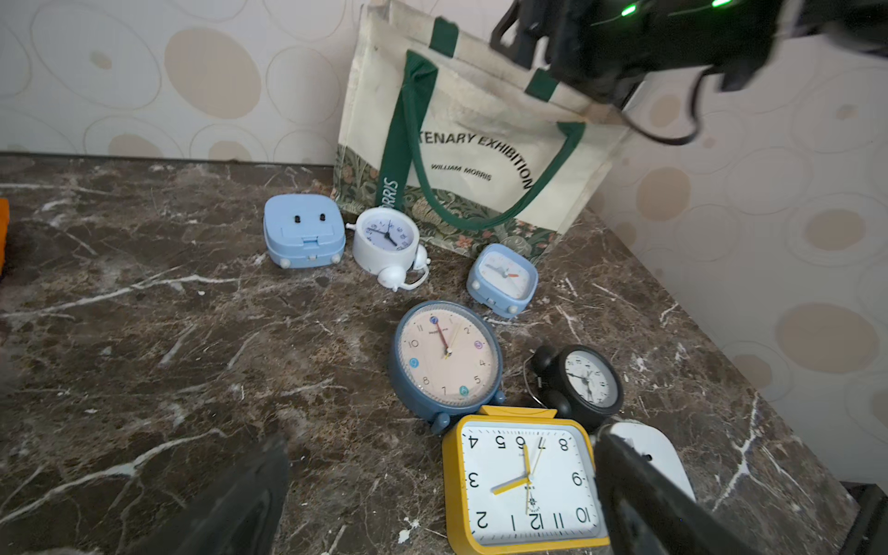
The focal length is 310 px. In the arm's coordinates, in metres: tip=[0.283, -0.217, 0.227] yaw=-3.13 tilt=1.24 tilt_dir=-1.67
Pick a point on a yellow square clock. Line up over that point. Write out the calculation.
Yellow square clock: at (524, 480)
Where the gripper would land: (354, 537)
Offset right in the picture ≈ 0.139 m
Offset up in the picture ≈ 0.038 m
Picture right, in the arm's axes = (cos(yaw), sin(yaw)) = (cos(-3.13), sin(-3.13)) = (-1.000, -0.012)
Picture up, in the arm's axes = (-sin(yaw), cos(yaw)) = (0.012, -1.000)
Move = offset right × picture right + offset up × picture up = 0.139 × (-1.000, -0.012) + 0.038 × (0.012, -1.000) = (-0.139, -0.040) m
Goal = tip + move = (0.283, -0.217) + (-0.139, -0.040) = (0.144, -0.257) m
Distance to move = √((-0.139)² + (-0.040)²) = 0.145 m
Lined up to begin with (within 0.02 m)? 0.145 ≥ 0.02, so no
